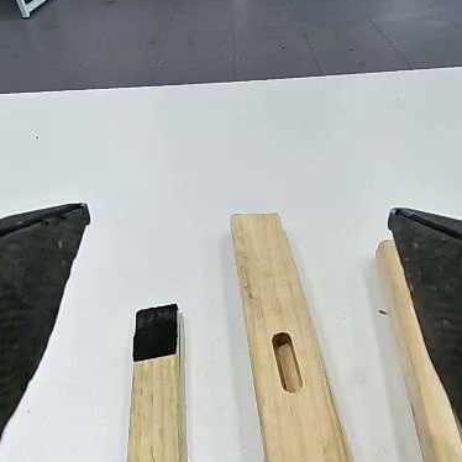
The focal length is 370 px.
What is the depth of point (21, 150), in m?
0.39
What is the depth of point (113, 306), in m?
0.24
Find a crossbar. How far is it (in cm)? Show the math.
Pixel: (155, 402)
Edge pixels: (131, 389), (184, 389)
Size in pixels = 184 - 131 = 53 px
True size ≈ 2.8 cm
Depth = focal length * true size / size in pixels = 370 * 2.8 / 53 = 19.5 cm
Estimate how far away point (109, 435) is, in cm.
18.8
